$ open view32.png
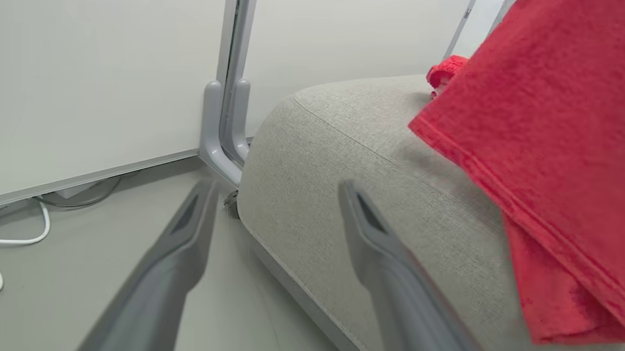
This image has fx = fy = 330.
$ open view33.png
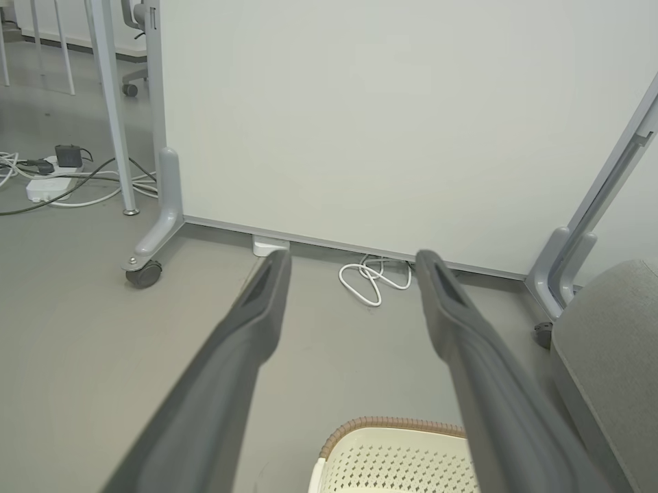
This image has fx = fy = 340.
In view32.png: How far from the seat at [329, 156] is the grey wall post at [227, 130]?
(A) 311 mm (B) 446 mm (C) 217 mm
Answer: B
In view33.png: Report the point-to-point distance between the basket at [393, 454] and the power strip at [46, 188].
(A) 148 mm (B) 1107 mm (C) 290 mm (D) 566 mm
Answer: B
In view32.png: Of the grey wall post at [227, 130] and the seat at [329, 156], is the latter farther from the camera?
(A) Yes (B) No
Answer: B
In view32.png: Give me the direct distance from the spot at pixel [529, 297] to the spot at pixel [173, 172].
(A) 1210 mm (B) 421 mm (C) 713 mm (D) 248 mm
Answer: C
